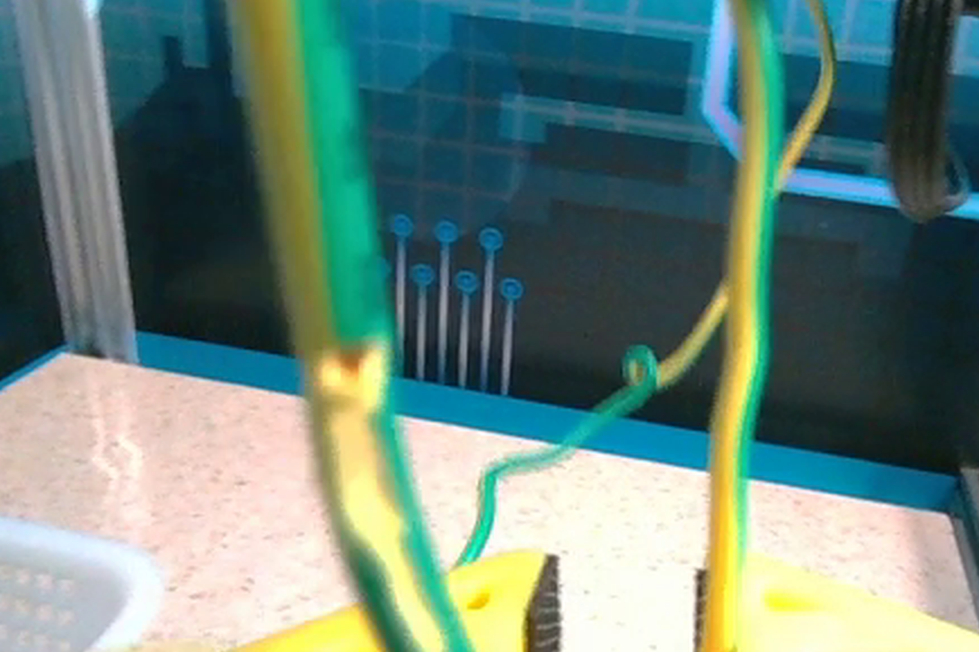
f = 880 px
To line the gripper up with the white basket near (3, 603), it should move 0.26m to the left and 0.22m down.
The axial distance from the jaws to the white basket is 0.19m.
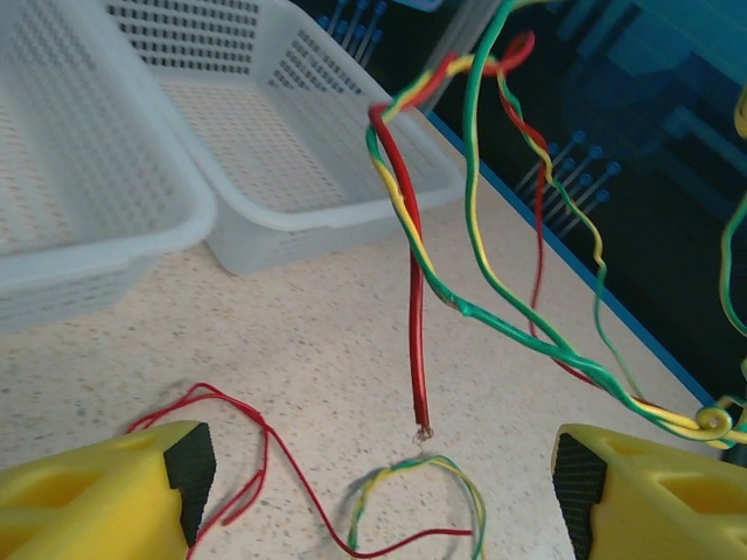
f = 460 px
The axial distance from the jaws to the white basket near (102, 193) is 0.24m.
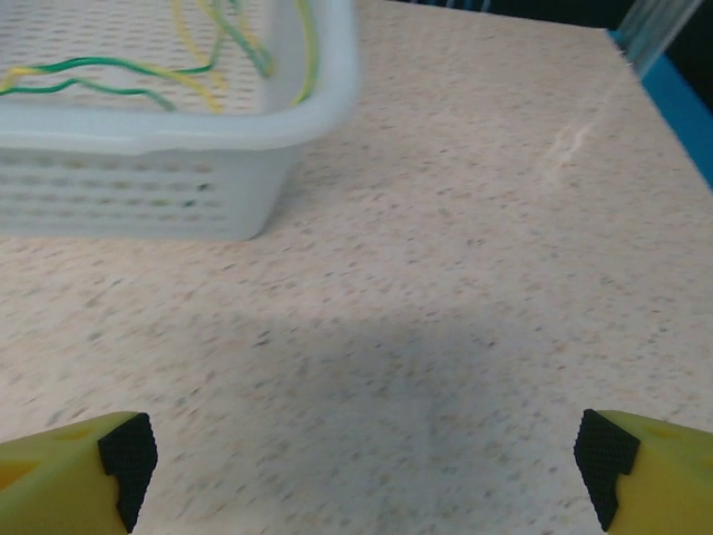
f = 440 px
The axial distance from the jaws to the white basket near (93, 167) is 0.09m.
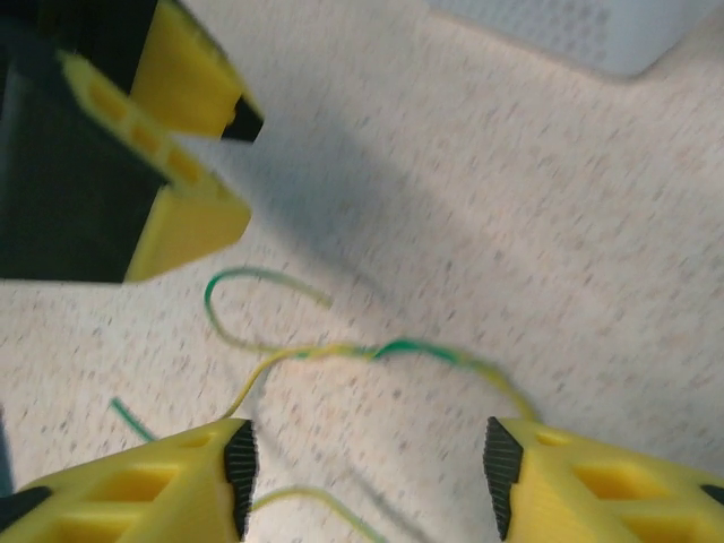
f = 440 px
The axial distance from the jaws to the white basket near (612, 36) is 0.21m.
